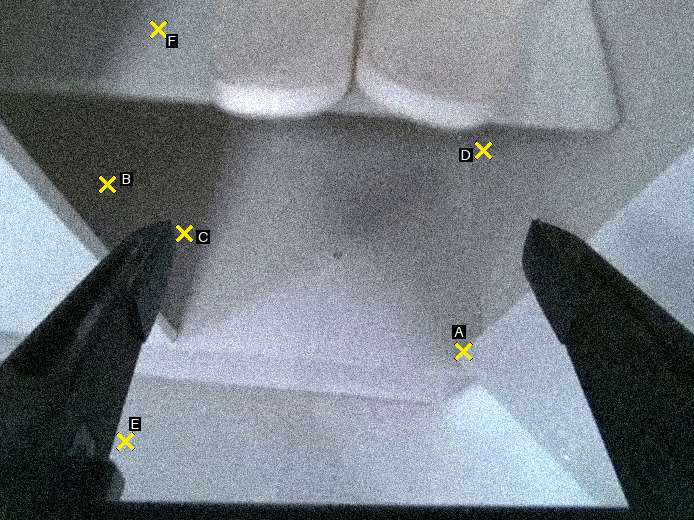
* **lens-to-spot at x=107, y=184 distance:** 46.3 cm.
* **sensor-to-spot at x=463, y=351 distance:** 40.2 cm.
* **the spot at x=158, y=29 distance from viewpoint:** 25.3 cm.
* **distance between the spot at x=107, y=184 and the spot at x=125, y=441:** 26.1 cm.
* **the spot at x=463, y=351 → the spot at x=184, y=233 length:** 27.4 cm.
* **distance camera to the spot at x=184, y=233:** 44.1 cm.
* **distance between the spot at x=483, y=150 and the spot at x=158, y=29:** 32.0 cm.
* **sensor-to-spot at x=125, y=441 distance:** 46.5 cm.
